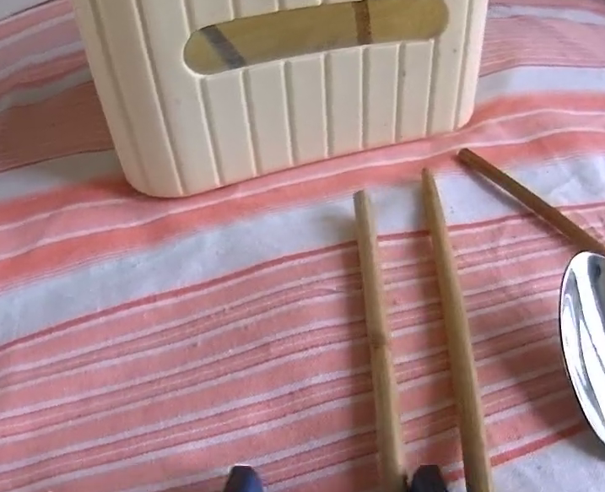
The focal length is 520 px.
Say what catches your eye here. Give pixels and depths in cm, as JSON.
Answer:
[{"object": "cream holder", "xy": [286, 71], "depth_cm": 18.0}]

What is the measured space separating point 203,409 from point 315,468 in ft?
0.113

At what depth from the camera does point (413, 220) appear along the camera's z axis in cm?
18.1

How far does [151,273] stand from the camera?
172 millimetres

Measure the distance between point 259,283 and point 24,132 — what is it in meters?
0.185

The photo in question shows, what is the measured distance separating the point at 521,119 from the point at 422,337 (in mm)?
142

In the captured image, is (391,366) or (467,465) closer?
(467,465)

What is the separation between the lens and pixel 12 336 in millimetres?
157

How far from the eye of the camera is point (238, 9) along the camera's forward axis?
159 mm

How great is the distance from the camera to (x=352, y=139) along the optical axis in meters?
0.208

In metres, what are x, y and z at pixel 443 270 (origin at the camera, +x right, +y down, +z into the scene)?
(0.044, 0.007, 0.160)

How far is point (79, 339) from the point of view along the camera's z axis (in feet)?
0.503

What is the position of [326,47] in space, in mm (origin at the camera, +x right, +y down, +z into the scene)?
(8, -72, 178)

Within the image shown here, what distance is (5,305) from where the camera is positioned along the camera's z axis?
167 mm

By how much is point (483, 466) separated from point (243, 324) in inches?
3.10

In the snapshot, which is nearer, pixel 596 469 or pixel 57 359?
pixel 596 469

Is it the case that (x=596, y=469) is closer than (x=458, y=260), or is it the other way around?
(x=596, y=469)

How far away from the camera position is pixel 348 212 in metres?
0.186
